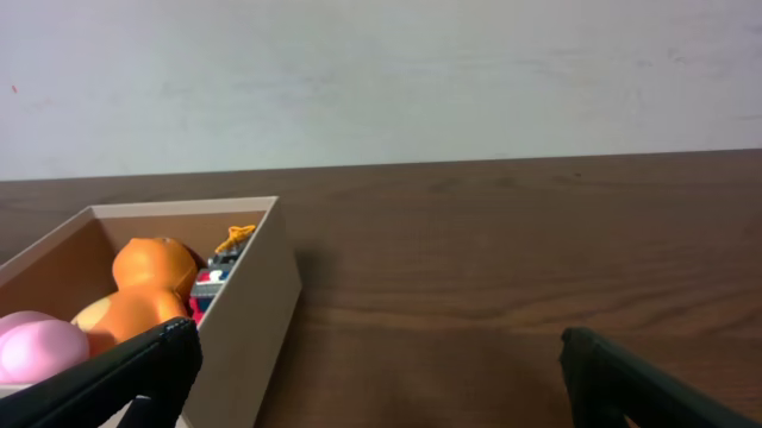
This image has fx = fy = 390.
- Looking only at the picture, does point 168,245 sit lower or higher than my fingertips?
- Higher.
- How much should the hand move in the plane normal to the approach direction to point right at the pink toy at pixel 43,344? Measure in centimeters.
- Left: 19.3 cm, down: 9.0 cm.
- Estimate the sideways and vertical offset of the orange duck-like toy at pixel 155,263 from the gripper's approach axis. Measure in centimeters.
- Left: 18.7 cm, down: 10.0 cm.
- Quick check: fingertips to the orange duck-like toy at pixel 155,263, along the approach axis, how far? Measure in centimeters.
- 20.1 cm.
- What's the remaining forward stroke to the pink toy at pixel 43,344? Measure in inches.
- 3.8 in.
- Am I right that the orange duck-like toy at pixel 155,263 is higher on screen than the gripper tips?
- Yes.
